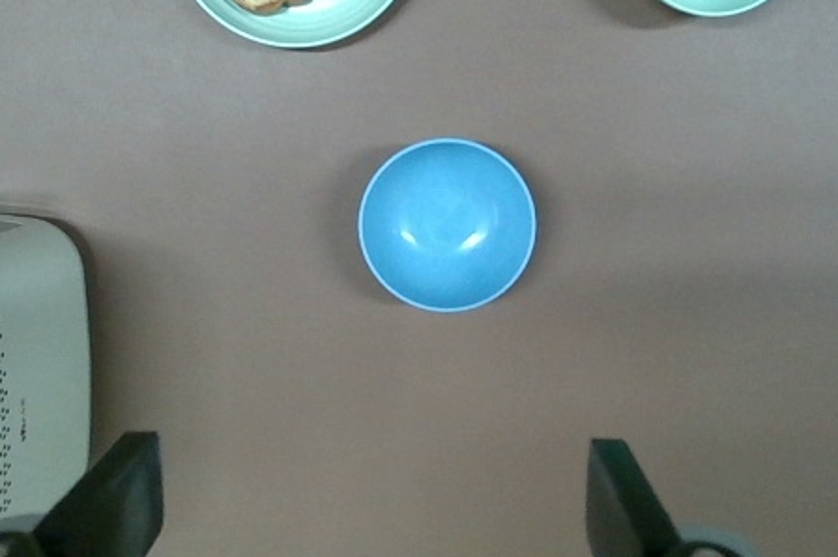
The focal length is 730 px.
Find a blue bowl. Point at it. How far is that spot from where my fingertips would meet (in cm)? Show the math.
Where the fingertips would meet: at (375, 478), depth ≈ 16.4 cm
Blue bowl: at (446, 219), depth ≈ 59.6 cm
Forward = object depth − fingertip depth = 59.6 − 16.4 = 43.2 cm
Right of the fingertips ≈ 3.1 cm
Down from the fingertips ≈ -5.0 cm
Total distance = √(forward² + right² + down²) = √(43.2² + 3.1² + (-5.0)²) = 43.6 cm
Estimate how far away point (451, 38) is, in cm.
59.2
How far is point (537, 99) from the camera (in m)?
0.60
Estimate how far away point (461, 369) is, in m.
0.63
